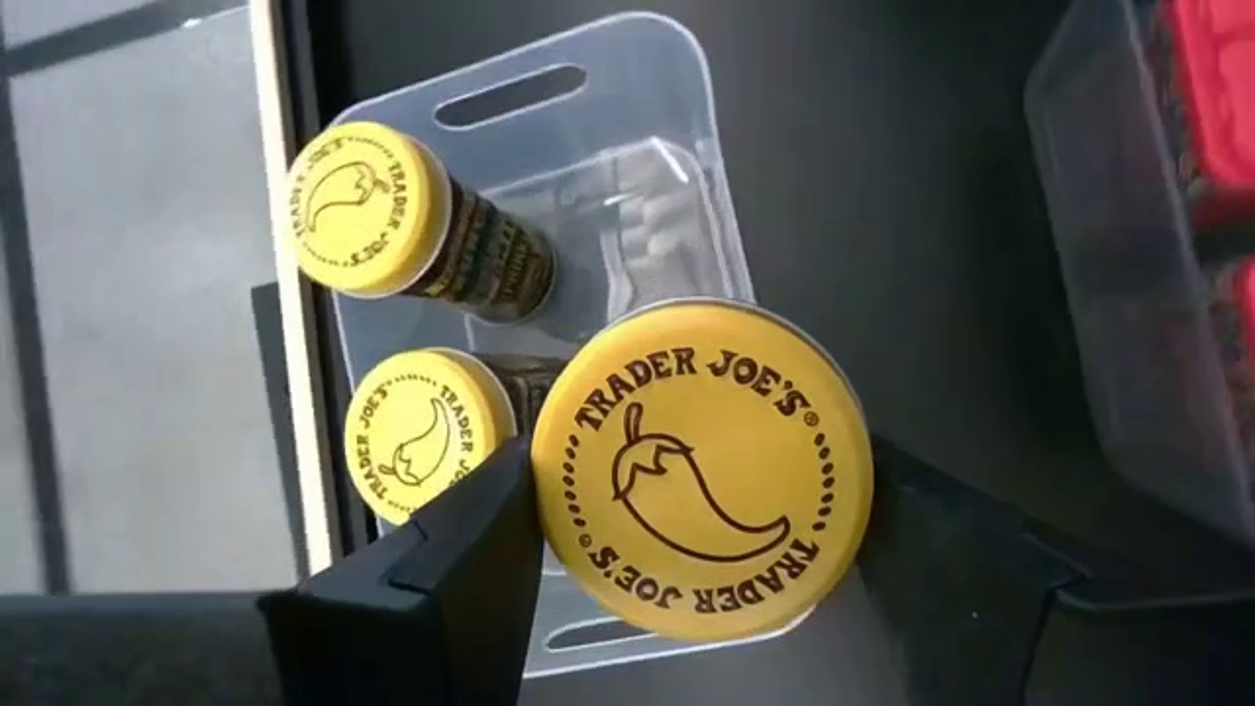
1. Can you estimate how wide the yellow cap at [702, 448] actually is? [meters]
0.044
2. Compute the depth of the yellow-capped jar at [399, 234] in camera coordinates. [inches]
6.9
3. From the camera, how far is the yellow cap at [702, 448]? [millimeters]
82
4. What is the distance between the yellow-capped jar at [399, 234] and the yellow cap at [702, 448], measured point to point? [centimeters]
12.7
